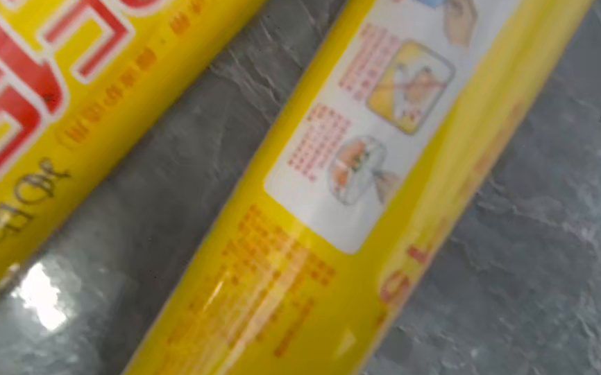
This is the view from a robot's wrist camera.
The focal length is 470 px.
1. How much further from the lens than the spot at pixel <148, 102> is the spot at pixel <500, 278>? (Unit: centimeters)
5.3 cm
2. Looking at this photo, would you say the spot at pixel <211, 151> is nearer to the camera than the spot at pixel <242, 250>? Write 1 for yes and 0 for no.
0
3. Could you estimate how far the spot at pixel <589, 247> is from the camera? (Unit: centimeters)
13.8 cm
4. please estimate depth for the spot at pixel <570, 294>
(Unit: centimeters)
13.8 cm
